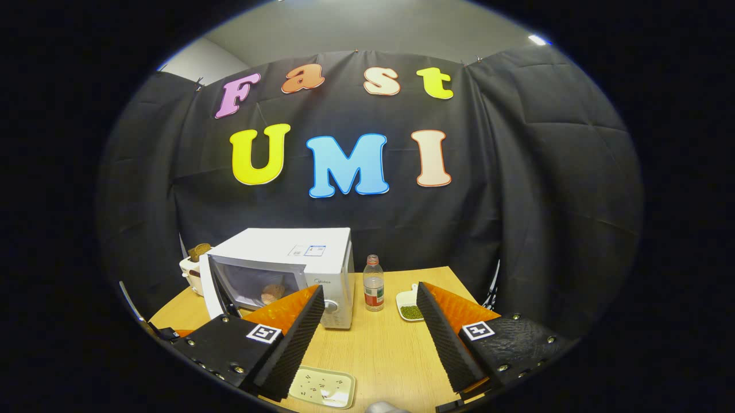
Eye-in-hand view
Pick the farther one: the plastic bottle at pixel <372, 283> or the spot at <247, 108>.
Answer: spot at <247, 108>
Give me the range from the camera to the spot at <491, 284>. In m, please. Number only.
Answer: 0.792
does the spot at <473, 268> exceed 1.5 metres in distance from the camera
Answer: no
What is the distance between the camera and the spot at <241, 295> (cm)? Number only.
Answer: 42.8
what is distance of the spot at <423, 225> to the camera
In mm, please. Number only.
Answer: 803
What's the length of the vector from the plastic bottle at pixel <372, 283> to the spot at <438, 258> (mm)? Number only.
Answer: 492
